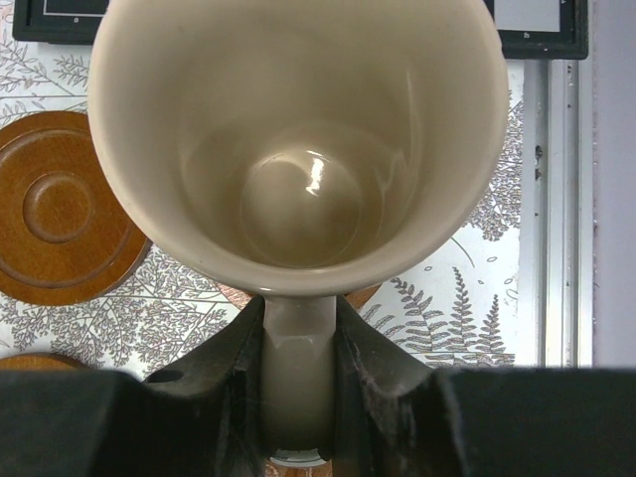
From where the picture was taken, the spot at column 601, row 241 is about 26.8 cm away.
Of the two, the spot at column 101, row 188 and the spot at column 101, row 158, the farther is the spot at column 101, row 188.
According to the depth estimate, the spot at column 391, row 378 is 7.3 cm from the camera.
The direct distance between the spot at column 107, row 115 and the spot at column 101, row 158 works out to 1.1 cm.
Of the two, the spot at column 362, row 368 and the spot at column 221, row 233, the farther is the spot at column 221, row 233.
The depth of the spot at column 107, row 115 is 9.3 cm.
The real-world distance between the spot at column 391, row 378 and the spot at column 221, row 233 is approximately 8.4 cm.
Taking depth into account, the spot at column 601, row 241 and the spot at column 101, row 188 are 29.9 cm apart.
